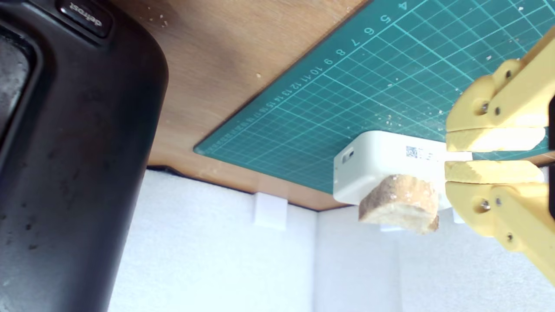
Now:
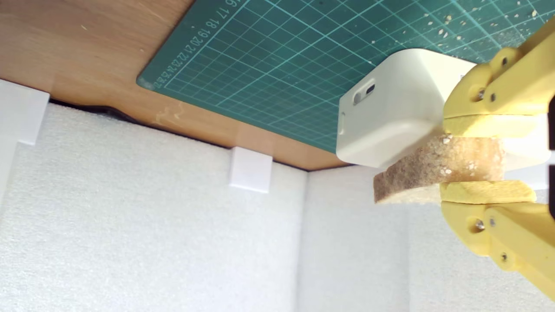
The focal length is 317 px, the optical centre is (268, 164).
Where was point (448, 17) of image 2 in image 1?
[389, 115]
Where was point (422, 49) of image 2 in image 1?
[379, 130]
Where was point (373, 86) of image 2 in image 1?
[352, 151]
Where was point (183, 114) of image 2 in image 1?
[221, 169]
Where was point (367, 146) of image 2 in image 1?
[351, 190]
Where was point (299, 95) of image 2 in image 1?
[305, 156]
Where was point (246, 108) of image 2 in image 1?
[268, 164]
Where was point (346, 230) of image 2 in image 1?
[351, 259]
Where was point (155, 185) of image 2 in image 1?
[198, 224]
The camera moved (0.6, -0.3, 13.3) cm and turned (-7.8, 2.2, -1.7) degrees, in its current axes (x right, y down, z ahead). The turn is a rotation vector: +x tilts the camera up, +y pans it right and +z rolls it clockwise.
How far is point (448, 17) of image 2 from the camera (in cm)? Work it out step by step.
Same point in image 1: (389, 115)
Lens distortion: small
Without the rotation = (389, 115) rotated by (7.8, -2.2, 1.7) degrees = (381, 74)
Parallax in x = 381 − 448 = -67 px
Pixels from centre = 381 − 268 = 113 px
Depth = (focal length × move right − pixels from centre × move ahead) / parallax = (317 × 0.6 − 113 × 13.3) / (-67) = (190.2 − 1502.9) / (-67) = -1312.7 / (-67) = 19.6 cm
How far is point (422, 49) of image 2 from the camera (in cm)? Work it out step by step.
Same point in image 1: (379, 130)
Lens distortion: small
Without the rotation = (379, 130) rotated by (7.8, -2.2, 1.7) degrees = (370, 89)
Parallax in x = 370 − 422 = -52 px
Pixels from centre = 370 − 268 = 102 px
Depth = (focal length × move right − pixels from centre × move ahead) / parallax = (317 × 0.6 − 102 × 13.3) / (-52) = (190.2 − 1356.6) / (-52) = -1166.4 / (-52) = 22.4 cm
